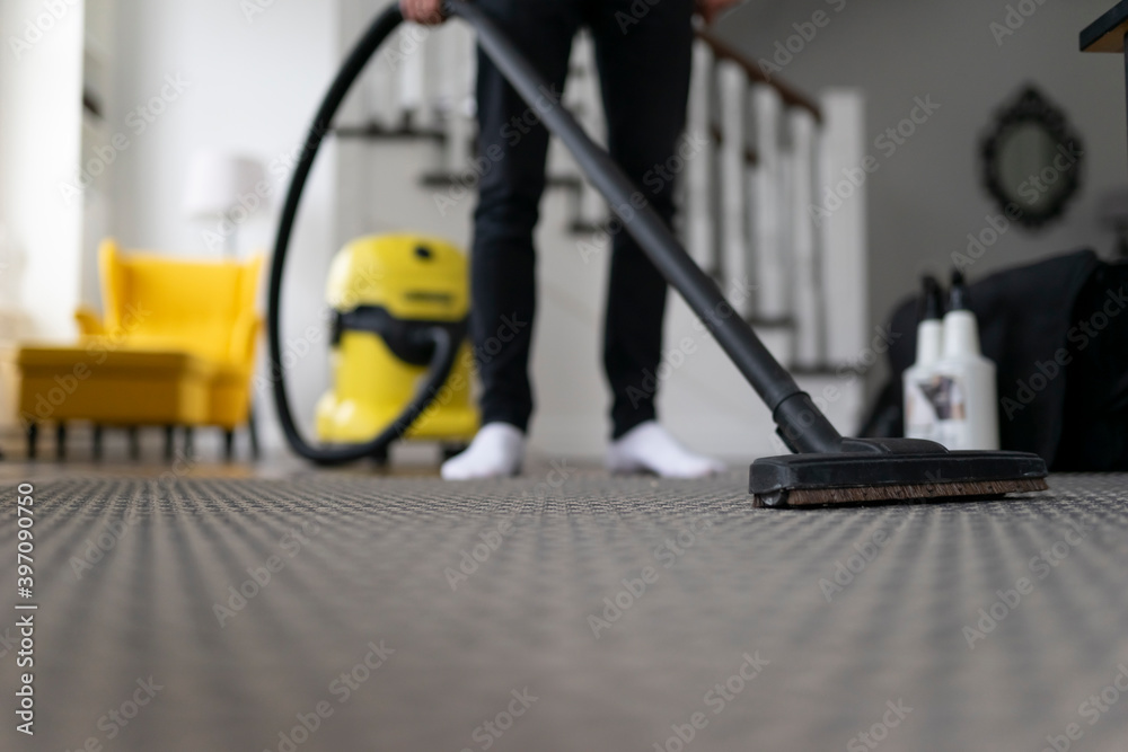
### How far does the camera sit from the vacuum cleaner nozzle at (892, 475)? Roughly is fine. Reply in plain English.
Looks like 138 centimeters.

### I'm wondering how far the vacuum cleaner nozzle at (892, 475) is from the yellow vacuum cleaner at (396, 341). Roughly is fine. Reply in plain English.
Just about 198 centimeters.

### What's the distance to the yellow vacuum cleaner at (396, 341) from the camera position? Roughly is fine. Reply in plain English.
It's roughly 319 centimeters from the lens.

